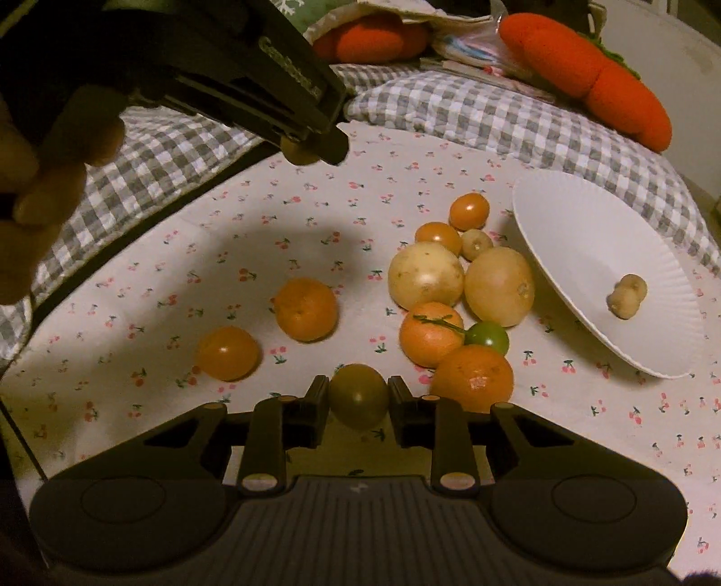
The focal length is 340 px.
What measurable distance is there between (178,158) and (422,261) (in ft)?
0.987

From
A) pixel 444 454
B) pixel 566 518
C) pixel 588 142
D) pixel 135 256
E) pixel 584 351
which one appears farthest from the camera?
pixel 588 142

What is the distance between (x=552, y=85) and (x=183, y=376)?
696mm

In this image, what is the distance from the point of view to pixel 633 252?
0.238 meters

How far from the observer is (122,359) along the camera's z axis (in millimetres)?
195

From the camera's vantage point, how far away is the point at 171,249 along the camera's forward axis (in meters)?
0.273

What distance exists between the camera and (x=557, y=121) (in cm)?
34.1

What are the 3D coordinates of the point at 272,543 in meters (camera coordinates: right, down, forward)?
(-0.013, 0.036, 0.040)

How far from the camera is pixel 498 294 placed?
0.618ft

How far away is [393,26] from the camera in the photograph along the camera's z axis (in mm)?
471

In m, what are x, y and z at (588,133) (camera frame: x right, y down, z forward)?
(0.309, -0.234, 0.326)

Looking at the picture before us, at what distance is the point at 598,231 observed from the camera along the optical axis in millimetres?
252

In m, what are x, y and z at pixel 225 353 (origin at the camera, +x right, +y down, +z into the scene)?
(-0.075, 0.026, 0.178)

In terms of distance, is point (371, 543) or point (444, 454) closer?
point (371, 543)

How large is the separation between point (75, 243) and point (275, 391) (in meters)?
0.268

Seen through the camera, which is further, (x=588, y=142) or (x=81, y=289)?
(x=588, y=142)

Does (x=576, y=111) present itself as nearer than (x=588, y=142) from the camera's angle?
No

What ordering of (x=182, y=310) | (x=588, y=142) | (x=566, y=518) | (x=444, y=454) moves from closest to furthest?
1. (x=566, y=518)
2. (x=444, y=454)
3. (x=182, y=310)
4. (x=588, y=142)

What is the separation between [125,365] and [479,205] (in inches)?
11.95

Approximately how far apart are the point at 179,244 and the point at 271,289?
12.0 cm

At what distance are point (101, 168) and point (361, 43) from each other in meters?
0.493

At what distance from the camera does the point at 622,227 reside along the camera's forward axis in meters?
0.246

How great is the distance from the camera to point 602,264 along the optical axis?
245mm
